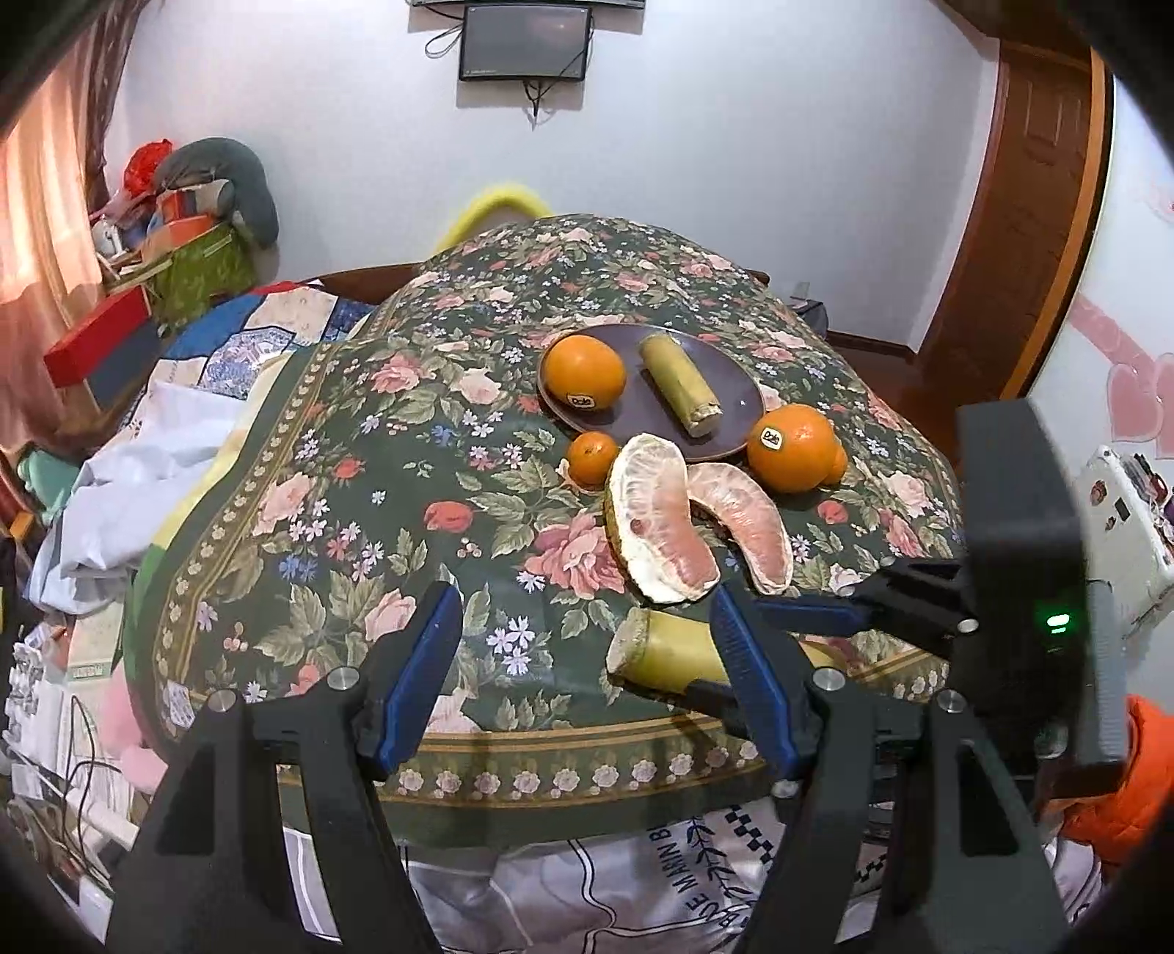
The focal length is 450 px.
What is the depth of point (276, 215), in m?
1.156
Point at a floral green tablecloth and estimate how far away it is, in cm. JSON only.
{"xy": [353, 514], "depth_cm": 24.4}
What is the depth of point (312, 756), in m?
0.050
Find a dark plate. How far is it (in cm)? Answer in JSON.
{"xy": [653, 401], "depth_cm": 37.5}
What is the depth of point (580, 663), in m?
0.196
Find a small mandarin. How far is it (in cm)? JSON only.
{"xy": [593, 459], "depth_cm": 28.4}
